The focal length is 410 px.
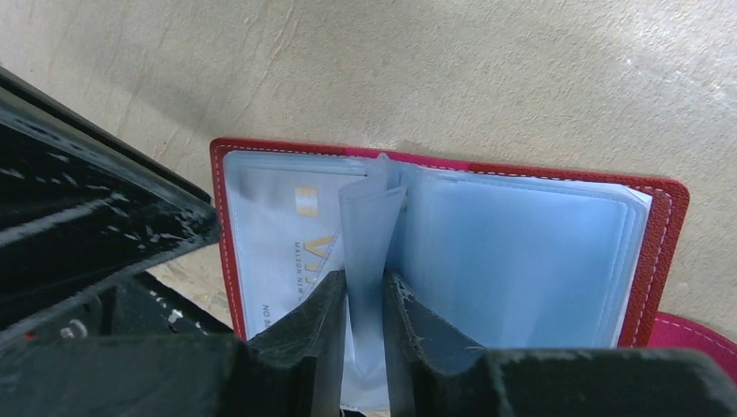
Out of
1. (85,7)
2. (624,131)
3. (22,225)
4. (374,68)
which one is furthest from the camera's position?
(85,7)

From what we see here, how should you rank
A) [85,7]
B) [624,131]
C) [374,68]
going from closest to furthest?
[624,131] < [374,68] < [85,7]

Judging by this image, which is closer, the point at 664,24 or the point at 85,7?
the point at 664,24

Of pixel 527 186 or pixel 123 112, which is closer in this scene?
pixel 527 186

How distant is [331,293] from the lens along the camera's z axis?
0.113 meters

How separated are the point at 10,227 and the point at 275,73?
8.9 centimetres

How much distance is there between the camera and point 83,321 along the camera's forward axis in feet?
0.724

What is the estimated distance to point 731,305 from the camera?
11.3cm

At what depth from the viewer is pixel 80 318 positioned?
221 millimetres

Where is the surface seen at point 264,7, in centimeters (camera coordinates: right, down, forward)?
(-3.5, -6.8, 13.8)

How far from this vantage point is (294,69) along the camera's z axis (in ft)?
0.462

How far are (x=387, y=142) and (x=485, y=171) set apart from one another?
34mm

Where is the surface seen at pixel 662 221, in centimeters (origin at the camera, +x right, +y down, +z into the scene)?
(8.2, 0.4, 11.2)

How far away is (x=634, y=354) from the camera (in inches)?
1.27

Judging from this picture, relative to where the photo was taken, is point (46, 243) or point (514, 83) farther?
point (514, 83)

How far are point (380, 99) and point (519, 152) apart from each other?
0.153 feet

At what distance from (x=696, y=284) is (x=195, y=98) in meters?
0.182

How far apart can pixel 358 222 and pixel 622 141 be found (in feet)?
0.272

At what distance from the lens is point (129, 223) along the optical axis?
0.353ft

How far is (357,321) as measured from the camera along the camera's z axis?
152 millimetres

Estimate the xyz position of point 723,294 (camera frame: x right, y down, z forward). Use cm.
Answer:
(10.1, 2.4, 11.3)

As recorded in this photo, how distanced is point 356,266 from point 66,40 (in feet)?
0.531

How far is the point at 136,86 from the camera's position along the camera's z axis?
0.170 m
